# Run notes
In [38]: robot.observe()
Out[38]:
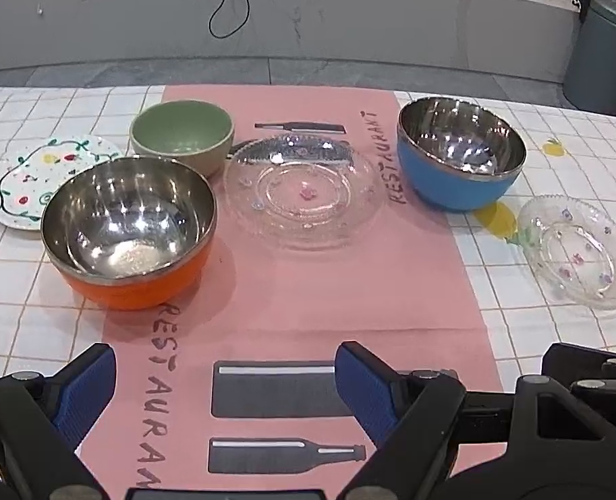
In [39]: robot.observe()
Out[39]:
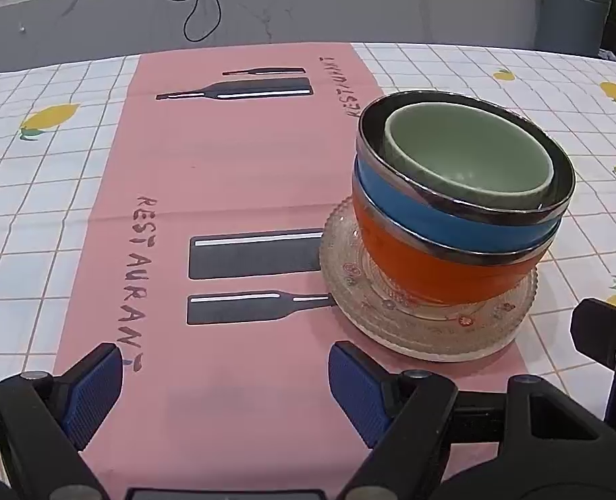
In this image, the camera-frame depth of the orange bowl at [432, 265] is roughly 253 mm.
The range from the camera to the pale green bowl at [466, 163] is 286 mm.
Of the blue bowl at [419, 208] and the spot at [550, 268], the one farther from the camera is the spot at [550, 268].
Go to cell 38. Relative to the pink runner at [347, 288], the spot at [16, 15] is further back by 894 mm.
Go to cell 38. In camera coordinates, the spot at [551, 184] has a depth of 531 mm.
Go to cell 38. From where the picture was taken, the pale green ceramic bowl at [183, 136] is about 478 mm away.
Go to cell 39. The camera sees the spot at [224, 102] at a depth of 522 mm.
